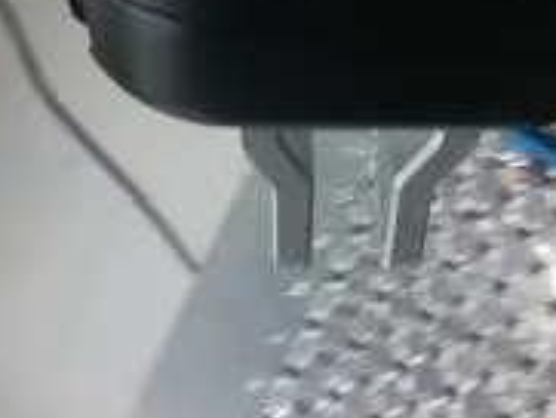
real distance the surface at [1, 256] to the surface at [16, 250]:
3.4 cm.
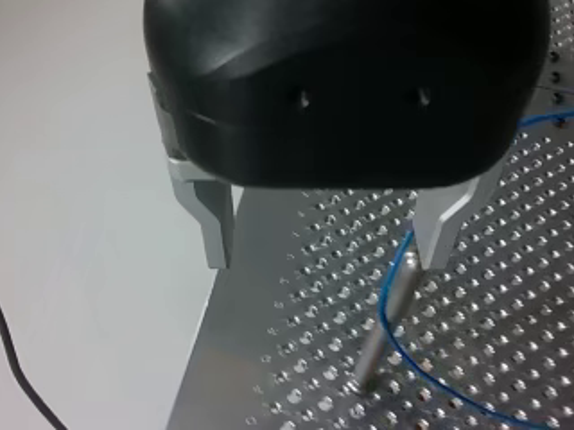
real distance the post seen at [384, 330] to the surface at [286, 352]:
10.6 cm.
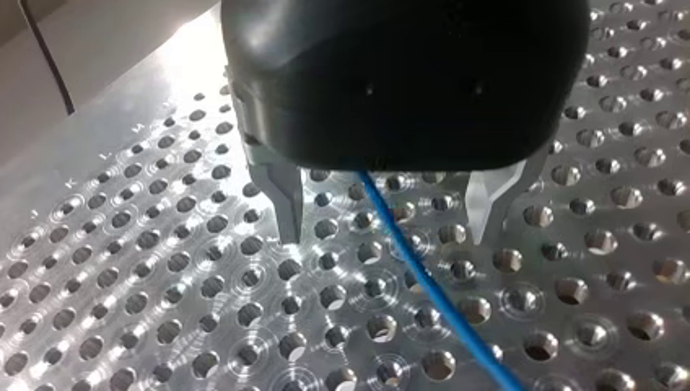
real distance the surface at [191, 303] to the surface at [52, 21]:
202.0 cm.
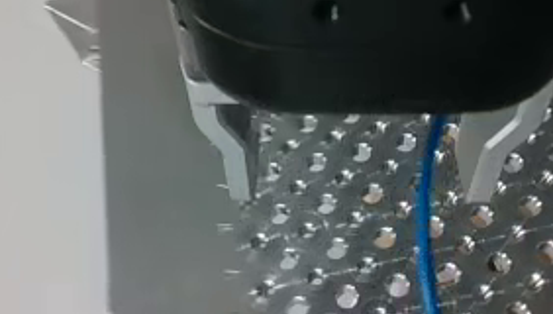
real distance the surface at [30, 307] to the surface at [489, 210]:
20.1 cm.
